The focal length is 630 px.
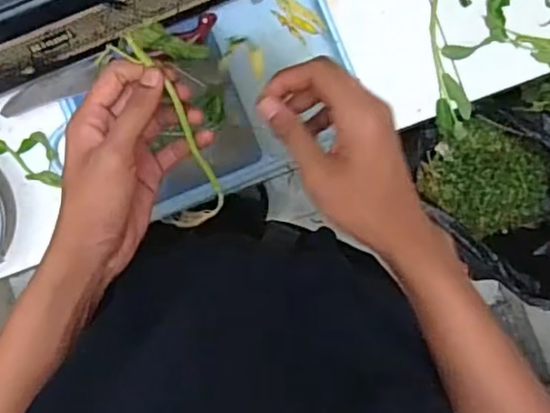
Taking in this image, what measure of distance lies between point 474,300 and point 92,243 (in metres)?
0.245

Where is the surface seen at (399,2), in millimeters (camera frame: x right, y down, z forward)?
(137, -227, 685)

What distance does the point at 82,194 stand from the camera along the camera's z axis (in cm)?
38.7

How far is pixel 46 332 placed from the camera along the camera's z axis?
390mm

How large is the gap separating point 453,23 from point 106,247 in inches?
19.10

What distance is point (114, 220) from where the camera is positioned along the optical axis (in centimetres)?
39.2

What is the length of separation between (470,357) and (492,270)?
0.647 meters

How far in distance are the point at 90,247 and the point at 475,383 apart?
0.255m

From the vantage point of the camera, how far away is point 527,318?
1517mm

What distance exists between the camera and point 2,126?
660 millimetres

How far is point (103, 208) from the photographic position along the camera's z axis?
0.386m

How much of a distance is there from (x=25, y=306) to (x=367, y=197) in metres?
0.228

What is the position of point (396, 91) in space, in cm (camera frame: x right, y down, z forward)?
(13.4, -12.9, 69.7)

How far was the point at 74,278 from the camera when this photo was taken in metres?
0.394

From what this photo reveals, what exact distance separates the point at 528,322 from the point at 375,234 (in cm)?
123.4

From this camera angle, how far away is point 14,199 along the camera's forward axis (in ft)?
2.212

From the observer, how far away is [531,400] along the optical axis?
0.411 m

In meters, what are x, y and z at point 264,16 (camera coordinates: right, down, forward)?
(-0.013, -0.209, 0.671)
